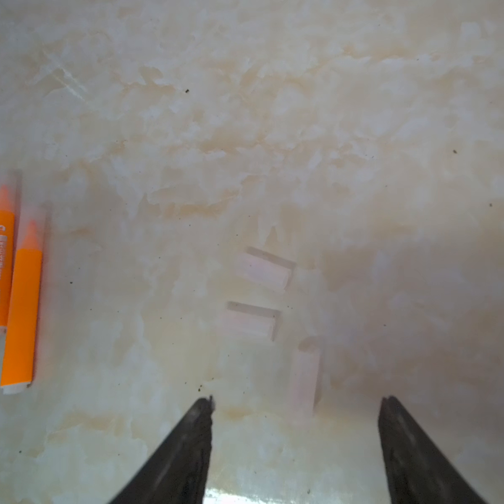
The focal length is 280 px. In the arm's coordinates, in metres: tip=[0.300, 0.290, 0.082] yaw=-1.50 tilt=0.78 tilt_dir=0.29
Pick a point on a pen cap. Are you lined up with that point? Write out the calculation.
Pen cap: pixel (304, 374)
Where the gripper would land if lowered straight down: (321, 385)
Error right in the image ≈ -0.011 m
Error up in the image ≈ 0.006 m
Image right, in the arm's axes = (cos(yaw), sin(yaw)) = (cos(-1.50), sin(-1.50)) = (0.071, -0.997)
Image up, in the arm's axes = (-sin(yaw), cos(yaw)) = (0.997, 0.071)
Move = error right · image right + error up · image up = -0.011 · (0.071, -0.997) + 0.006 · (0.997, 0.071) = (0.005, 0.011) m
Target = tip + move = (0.300, 0.290) + (0.005, 0.011) = (0.305, 0.301) m
Length of the move = √(0.005² + 0.011²) = 0.012 m
Lined up (within 0.02 m)? 0.012 < 0.02, so yes
